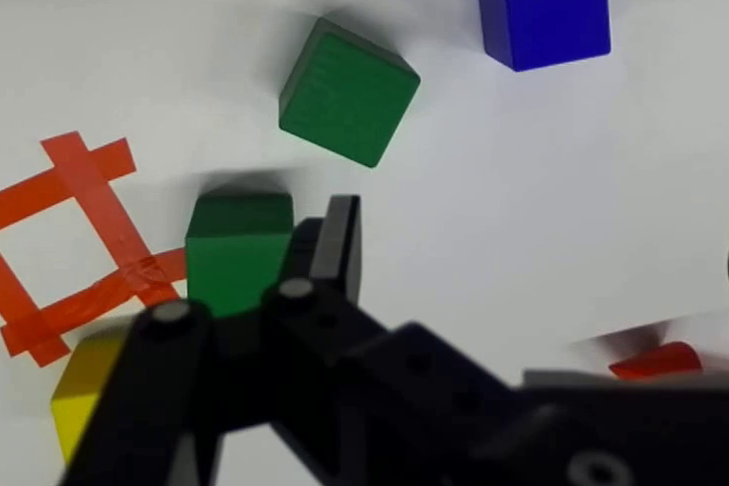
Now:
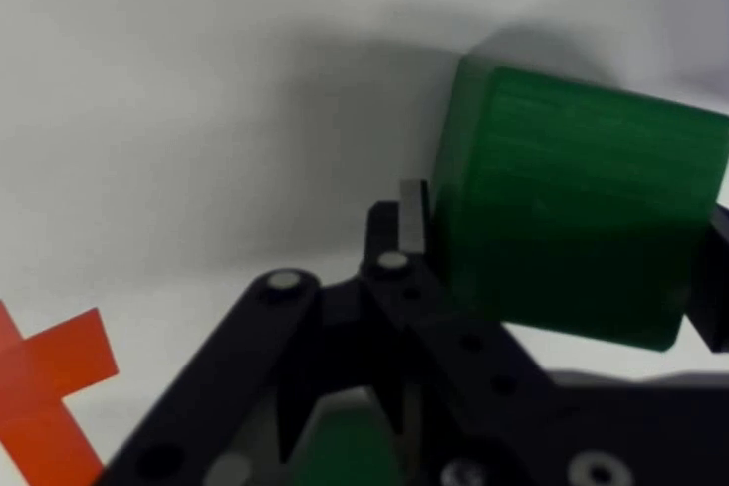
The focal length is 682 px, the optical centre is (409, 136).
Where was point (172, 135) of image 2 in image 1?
[164, 52]
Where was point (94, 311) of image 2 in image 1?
[124, 139]
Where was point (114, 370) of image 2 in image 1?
[134, 169]
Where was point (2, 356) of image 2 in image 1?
[78, 159]
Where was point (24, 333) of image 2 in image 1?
[89, 148]
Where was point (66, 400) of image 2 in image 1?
[110, 183]
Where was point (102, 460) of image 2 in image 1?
[129, 215]
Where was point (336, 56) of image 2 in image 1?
[248, 14]
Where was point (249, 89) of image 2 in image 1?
[203, 30]
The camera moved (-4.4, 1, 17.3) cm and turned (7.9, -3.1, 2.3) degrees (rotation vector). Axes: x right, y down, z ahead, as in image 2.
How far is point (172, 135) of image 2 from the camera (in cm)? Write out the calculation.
Match in image 1: (164, 52)
Lens distortion: small
With the camera's turn undone = (164, 52) rotated by (-7.9, 3.1, -2.3) degrees = (205, 156)
Parallax in x = 205 − 172 = 33 px
Pixels from centre = 205 − 409 = -204 px
Depth = (focal length × move right − pixels from centre × move ahead) ÷ parallax = (682 × (-4.4) − (-204) × 17.3) ÷ 33 = (-3000.8 − (-3529.2)) ÷ 33 = 528.4 ÷ 33 = 16.0 cm
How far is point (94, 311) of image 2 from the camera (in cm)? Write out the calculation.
Match in image 1: (124, 139)
Lens distortion: small
With the camera's turn undone = (124, 139) rotated by (-7.9, 3.1, -2.3) degrees = (166, 243)
Parallax in x = 166 − 94 = 72 px
Pixels from centre = 166 − 409 = -243 px
Depth = (focal length × move right − pixels from centre × move ahead) ÷ parallax = (682 × (-4.4) − (-243) × 17.3) ÷ 72 = (-3000.8 − (-4203.9)) ÷ 72 = 1203.1 ÷ 72 = 16.7 cm
